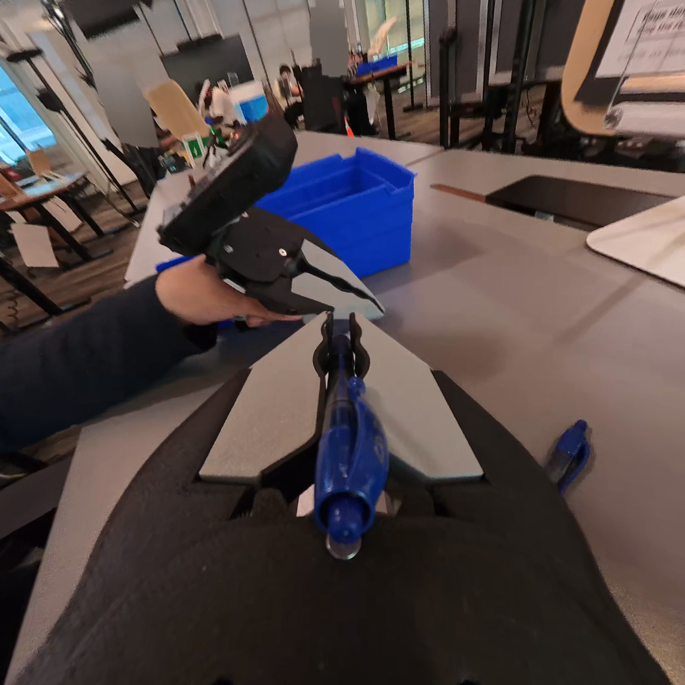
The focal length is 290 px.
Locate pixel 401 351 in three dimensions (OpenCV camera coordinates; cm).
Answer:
(2.2, 0.3, 10.4)

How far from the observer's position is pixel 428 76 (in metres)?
0.911

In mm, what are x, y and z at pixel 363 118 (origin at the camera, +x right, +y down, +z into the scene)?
(286, -3129, 4010)

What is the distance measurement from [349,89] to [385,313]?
15.591 feet

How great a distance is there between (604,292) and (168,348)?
0.418 m

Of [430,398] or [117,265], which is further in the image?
[117,265]

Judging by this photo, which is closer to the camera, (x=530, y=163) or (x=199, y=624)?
(x=199, y=624)

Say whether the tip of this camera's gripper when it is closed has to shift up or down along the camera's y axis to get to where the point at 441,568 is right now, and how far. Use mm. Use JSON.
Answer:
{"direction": "down", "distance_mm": 51}

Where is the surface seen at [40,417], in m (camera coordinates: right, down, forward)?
(-0.292, 0.073, 0.278)

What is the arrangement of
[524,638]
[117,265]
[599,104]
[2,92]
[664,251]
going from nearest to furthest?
[524,638] < [599,104] < [664,251] < [117,265] < [2,92]

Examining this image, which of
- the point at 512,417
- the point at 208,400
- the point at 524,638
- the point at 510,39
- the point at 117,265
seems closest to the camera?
the point at 524,638

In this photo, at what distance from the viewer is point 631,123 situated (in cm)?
20.7

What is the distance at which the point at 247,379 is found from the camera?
91 millimetres

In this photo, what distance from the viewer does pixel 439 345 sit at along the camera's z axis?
0.260m

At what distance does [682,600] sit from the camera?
0.413 feet

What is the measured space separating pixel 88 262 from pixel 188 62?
368.9cm

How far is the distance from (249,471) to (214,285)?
0.716 ft

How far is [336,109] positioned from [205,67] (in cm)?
444.3

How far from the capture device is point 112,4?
3.394 ft

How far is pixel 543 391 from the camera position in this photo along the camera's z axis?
0.678 ft

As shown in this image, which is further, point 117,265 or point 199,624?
point 117,265

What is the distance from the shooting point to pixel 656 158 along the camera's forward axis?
1730 millimetres

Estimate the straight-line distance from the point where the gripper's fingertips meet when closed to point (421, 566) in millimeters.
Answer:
118

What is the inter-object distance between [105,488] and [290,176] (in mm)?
445

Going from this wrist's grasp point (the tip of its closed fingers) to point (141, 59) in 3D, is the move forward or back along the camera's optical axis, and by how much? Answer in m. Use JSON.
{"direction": "forward", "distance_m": 4.309}

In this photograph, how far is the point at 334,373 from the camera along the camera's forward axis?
0.316ft

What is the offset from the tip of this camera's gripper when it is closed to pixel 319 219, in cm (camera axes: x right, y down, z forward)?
(-2.3, -11.1, 14.0)
